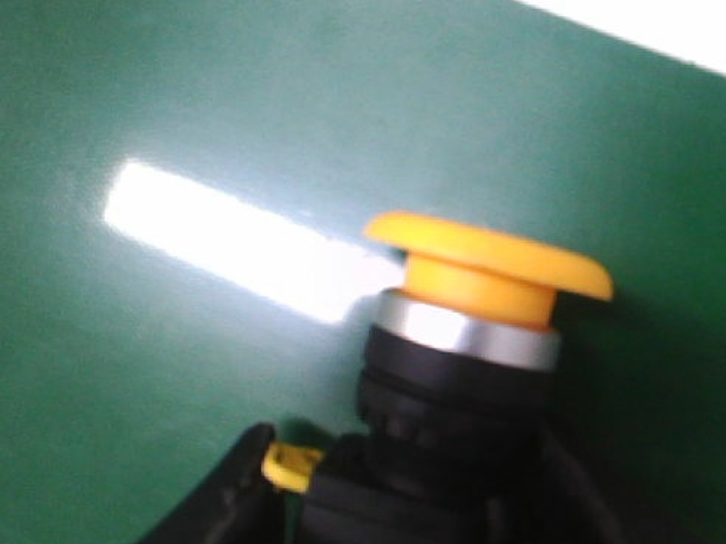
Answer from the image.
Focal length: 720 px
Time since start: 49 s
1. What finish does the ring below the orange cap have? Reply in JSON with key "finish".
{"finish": "shiny silver metallic"}
2. What's the z-distance of the spot at pixel <151, 118> from the camera, in mm? Tell me briefly.
The camera depth at the spot at pixel <151, 118> is 141mm.
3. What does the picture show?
A blurry close-up shows a black device with a flared orange cap, a silver ring and a small yellow part, against a glossy green surface with a bright reflection.
4. From this vantage point, how far off is the spot at <291, 376>, in mm? Use a full sentence.
Judging by eye, the spot at <291, 376> is 134mm from the camera.
5. Would you say the spot at <2, 3> lies more than 300mm from where the camera is? True or false?
False
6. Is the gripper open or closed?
Can't tell for sure
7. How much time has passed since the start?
49 s
